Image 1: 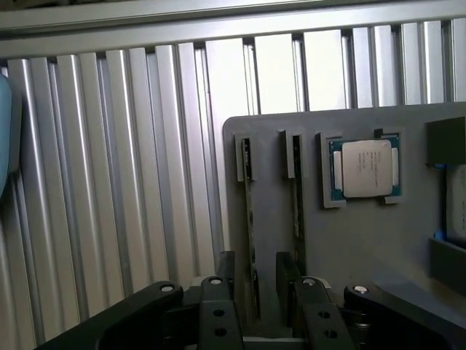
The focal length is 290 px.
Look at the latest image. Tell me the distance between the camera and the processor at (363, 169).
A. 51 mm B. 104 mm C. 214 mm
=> C. 214 mm
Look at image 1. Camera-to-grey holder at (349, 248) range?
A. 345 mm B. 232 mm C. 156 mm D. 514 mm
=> B. 232 mm
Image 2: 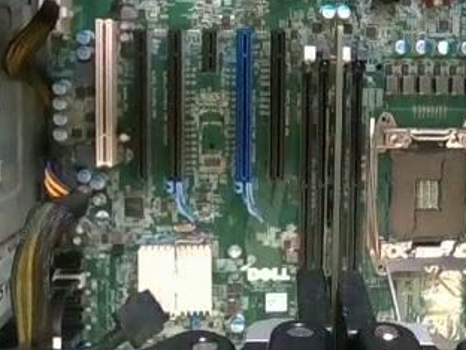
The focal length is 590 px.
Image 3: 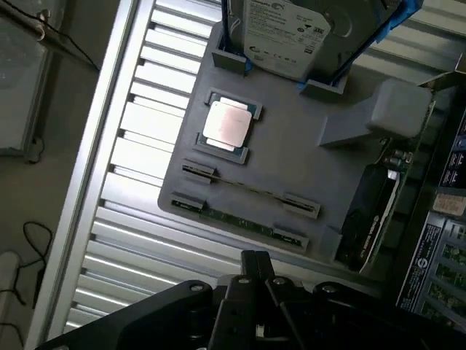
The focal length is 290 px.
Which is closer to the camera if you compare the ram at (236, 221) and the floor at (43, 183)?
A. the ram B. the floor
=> A. the ram
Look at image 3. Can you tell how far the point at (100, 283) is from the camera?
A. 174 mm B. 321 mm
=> B. 321 mm
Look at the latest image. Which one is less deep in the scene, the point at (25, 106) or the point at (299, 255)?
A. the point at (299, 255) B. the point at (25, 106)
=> A. the point at (299, 255)
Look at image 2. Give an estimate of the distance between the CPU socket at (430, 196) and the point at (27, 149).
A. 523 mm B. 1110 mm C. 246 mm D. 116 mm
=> C. 246 mm
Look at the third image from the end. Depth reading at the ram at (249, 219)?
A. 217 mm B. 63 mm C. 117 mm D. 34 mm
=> A. 217 mm
